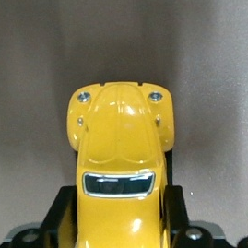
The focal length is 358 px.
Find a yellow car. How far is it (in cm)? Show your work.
Pixel: (117, 193)
Opposite edges: (77, 187), (163, 187)
Span in the image = 163 - 77 = 86 px
Actual span ≈ 3.2 cm
Distance = focal length × actual span / span in the image = 358 × 3.2 / 86 = 13.3 cm
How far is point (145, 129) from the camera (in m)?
0.140
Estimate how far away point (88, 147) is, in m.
0.138
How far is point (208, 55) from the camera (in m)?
0.162
